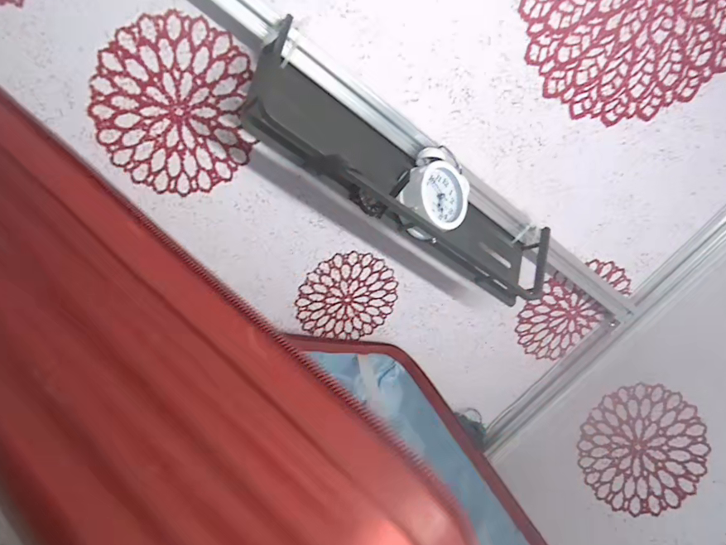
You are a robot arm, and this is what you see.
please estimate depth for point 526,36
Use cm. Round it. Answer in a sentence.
The range from the camera to point 526,36 is 72 centimeters.
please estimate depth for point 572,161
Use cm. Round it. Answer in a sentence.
The range from the camera to point 572,161 is 83 centimeters.
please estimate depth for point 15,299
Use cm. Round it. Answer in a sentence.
The range from the camera to point 15,299 is 22 centimeters.
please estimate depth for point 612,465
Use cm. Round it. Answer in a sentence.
The range from the camera to point 612,465 is 96 centimeters.
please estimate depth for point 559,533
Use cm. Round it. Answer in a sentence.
The range from the camera to point 559,533 is 98 centimeters.
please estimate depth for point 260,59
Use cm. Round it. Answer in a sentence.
The range from the camera to point 260,59 is 60 centimeters.
